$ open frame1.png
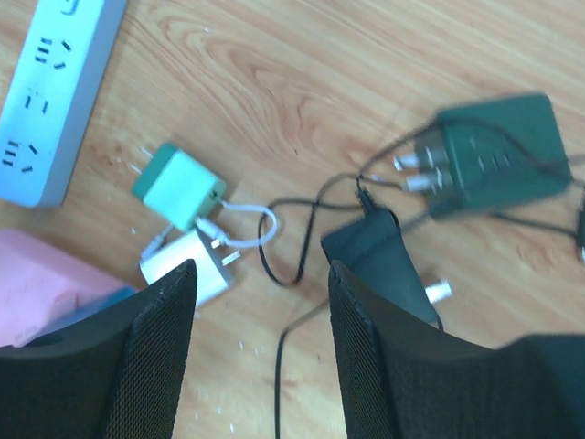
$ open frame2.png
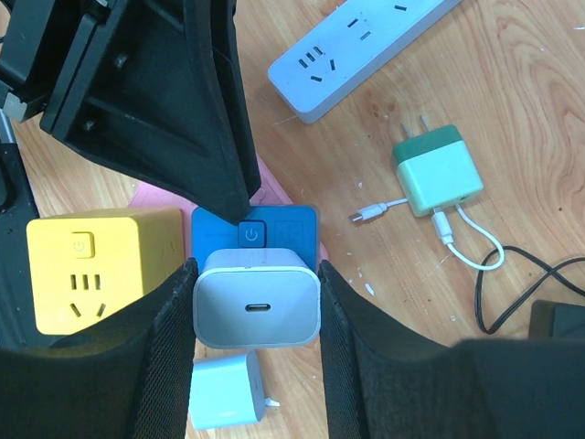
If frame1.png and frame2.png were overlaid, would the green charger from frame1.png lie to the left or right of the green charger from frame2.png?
left
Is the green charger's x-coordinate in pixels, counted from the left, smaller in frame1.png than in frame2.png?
yes
